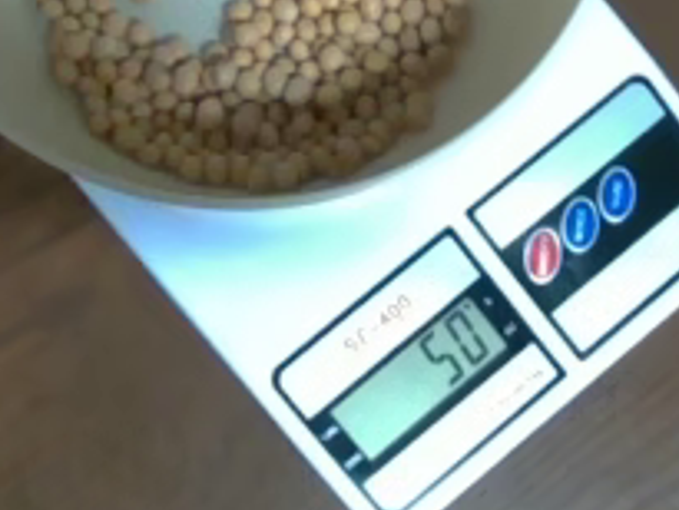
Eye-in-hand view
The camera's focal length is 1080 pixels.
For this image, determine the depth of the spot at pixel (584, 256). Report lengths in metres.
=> Close to 0.314 metres.
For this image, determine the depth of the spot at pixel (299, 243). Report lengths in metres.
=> Close to 0.309 metres.
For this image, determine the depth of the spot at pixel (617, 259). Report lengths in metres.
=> Close to 0.314 metres.
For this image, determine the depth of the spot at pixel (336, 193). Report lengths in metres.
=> Close to 0.229 metres.
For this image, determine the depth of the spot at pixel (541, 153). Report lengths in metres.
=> Close to 0.315 metres.
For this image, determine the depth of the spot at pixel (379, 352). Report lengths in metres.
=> Close to 0.306 metres.
